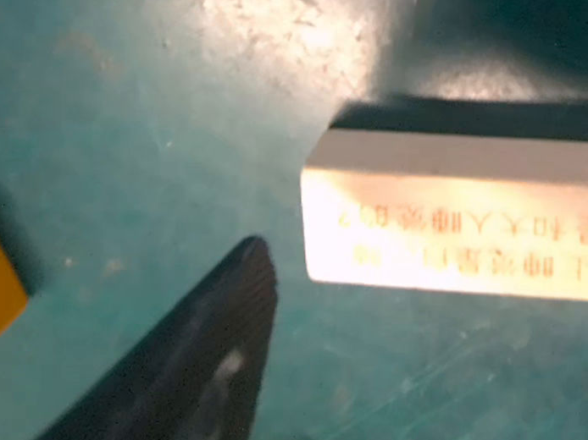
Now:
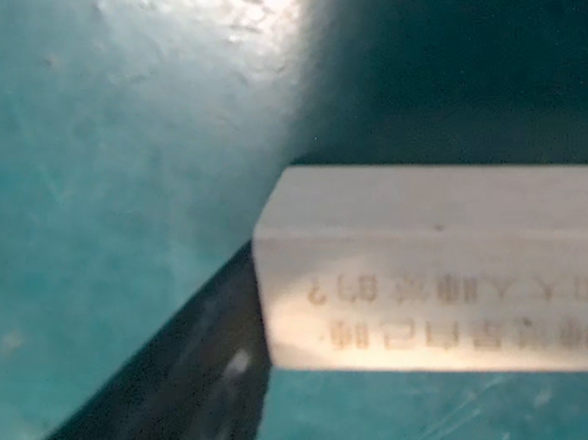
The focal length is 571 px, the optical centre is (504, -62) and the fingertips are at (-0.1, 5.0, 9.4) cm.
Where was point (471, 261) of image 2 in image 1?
[457, 199]
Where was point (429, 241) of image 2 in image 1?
[428, 183]
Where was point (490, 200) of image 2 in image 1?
[477, 159]
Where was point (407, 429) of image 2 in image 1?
[411, 364]
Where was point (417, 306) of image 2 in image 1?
[417, 233]
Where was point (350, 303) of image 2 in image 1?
[368, 227]
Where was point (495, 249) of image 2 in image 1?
[475, 191]
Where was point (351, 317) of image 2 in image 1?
[368, 239]
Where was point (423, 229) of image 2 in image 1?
[423, 173]
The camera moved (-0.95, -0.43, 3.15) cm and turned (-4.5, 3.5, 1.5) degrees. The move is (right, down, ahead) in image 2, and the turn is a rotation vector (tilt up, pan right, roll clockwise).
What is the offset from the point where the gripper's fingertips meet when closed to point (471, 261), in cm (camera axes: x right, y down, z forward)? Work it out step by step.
Match in image 1: (457, 199)
Lens distortion: small
Without the rotation = (457, 199) rotated by (4.5, -3.5, -1.5) degrees = (430, 150)
Parallax in y = 150 - 261 = -111 px
Pixels from centre = 150 - (-62) = 212 px
Depth = (focal length × move down - pixels from centre × move ahead) / parallax = (571 × (-0.43) - 212 × 3.15) / (-111) = (-245.53 - 667.8) / (-111) = -913.33 / (-111) = 8.2 cm
Right of the camera ≈ -0.5 cm
Down from the camera ≈ 4.4 cm
Offset = (right, down, depth) - fingertips = (-0.5, 4.4, 8.2) - (-0.1, 5.0, 9.4) = (-0.4, -0.6, -1.2) cm
If I closed now, would that point be between the fingertips? maybe
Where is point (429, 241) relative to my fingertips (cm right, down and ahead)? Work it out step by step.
Match in image 1: (428, 183)
Lens distortion: small
Without the rotation = (428, 183) rotated by (4.5, -3.5, -1.5) degrees = (401, 136)
Parallax in y = 136 - 241 = -105 px
Pixels from centre = 136 - (-62) = 198 px
Depth = (focal length × move down - pixels from centre × move ahead) / parallax = (571 × (-0.43) - 198 × 3.15) / (-105) = (-245.53 - 623.7) / (-105) = -869.23 / (-105) = 8.3 cm
Right of the camera ≈ -1.1 cm
Down from the camera ≈ 4.1 cm
Offset = (right, down, depth) - fingertips = (-1.1, 4.1, 8.3) - (-0.1, 5.0, 9.4) = (-1.0, -0.9, -1.1) cm
If I closed now, would that point be between the fingertips? maybe
